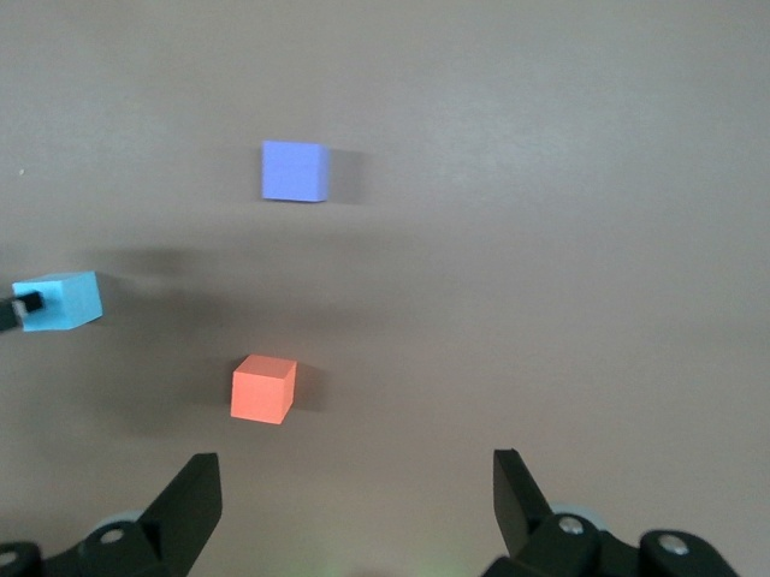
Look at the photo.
**Moving your eyes downward from the top of the picture, which do you hit first: the blue block @ (295, 167) or the orange block @ (262, 379)?**
the blue block

**If the camera were rotated 180 degrees about its viewing axis, would the blue block @ (295, 167) appear to the left of the gripper?**
no

**Once the photo is flipped top to bottom, which side of the frame holds the orange block @ (262, 379), left or right?**
left

**If the arm jogs its gripper a bit to the left in the camera image, does that move it toward or away from the blue block @ (295, 167)?**
toward

